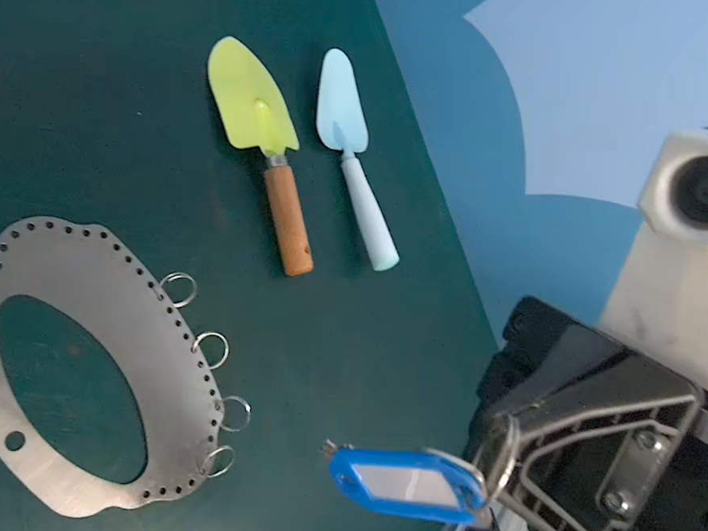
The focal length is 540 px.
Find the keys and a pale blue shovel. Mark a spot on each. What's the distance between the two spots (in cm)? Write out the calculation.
Keys: pixel (409, 483), depth: about 13.7 cm
Pale blue shovel: pixel (340, 108), depth: about 50.9 cm
Gap across the image: about 19.8 cm
Depth gap = 50.9 - 13.7 = 37.2 cm
Total distance = sqrt(gap across the image^2 + depth gap^2) = sqrt(19.8^2 + 37.2^2) = 42.1 cm
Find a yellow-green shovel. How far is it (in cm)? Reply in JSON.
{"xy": [256, 108], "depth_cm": 42.6}
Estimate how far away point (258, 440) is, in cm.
37.3
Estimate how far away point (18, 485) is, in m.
0.260
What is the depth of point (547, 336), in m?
0.208
